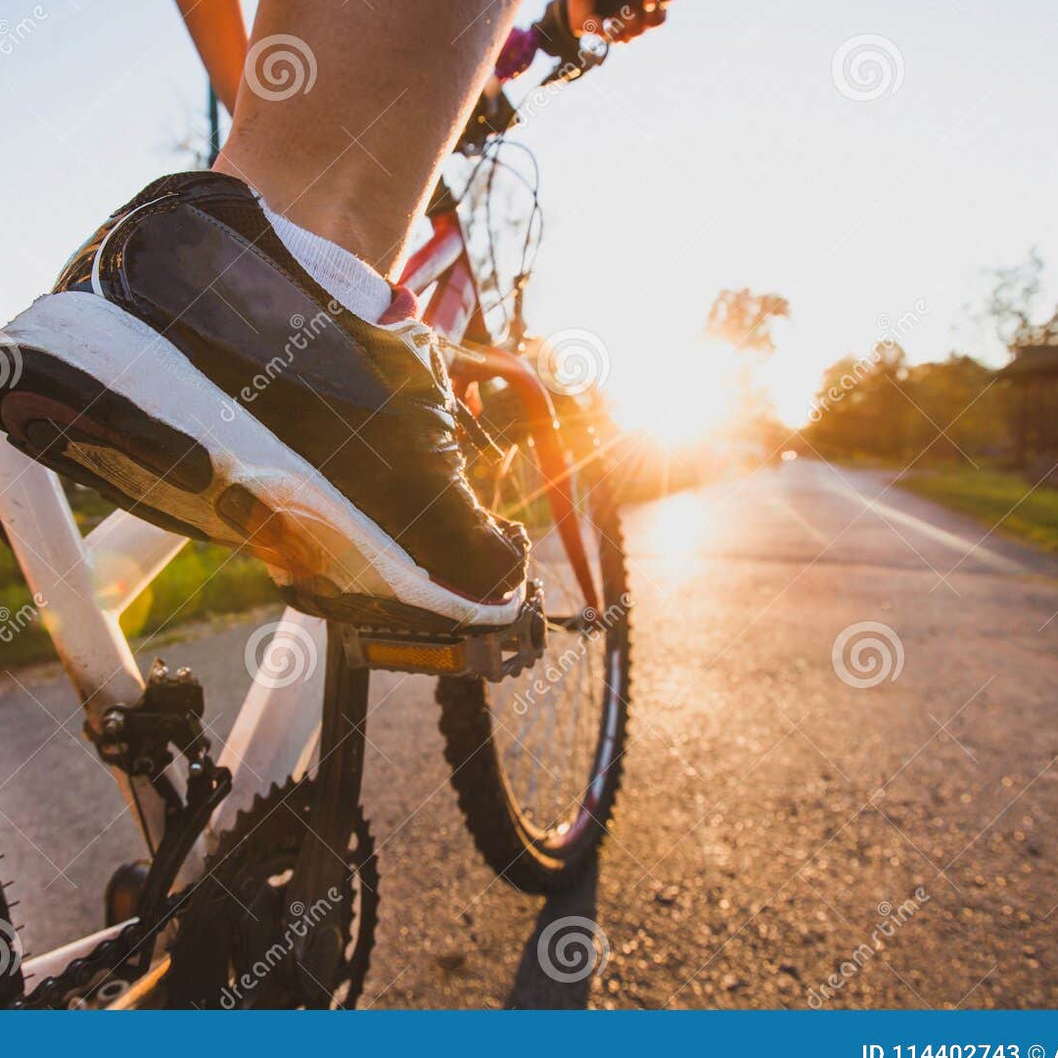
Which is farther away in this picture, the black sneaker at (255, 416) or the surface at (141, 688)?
The surface at (141, 688).
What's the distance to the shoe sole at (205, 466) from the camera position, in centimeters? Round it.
Around 41 centimeters.
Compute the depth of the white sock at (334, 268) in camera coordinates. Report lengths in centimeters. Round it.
Around 46 centimeters.
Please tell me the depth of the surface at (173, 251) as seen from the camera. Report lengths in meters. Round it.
Around 0.43 meters.
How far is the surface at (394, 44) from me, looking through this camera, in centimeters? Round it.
Around 46 centimeters.
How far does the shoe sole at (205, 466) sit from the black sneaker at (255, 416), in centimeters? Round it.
Around 4 centimeters.
